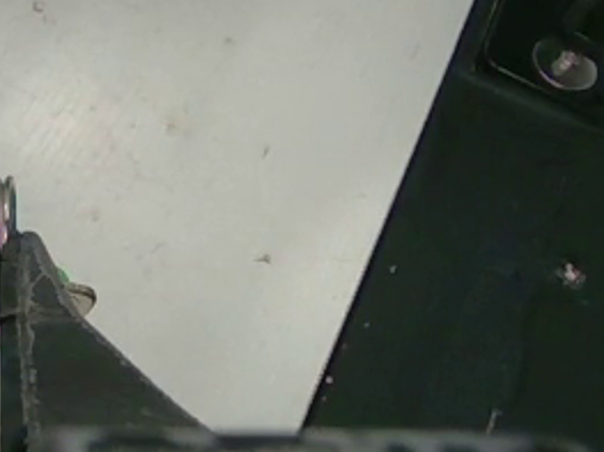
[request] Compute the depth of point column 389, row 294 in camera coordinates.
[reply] Approx. 425 millimetres
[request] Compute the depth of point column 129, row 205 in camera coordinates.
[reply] Approx. 404 millimetres
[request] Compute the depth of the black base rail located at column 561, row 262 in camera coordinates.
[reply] Approx. 458 millimetres
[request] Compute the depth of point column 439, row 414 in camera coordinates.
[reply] Approx. 409 millimetres
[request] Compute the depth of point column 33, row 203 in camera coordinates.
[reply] Approx. 390 millimetres
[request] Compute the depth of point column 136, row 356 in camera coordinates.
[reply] Approx. 379 millimetres
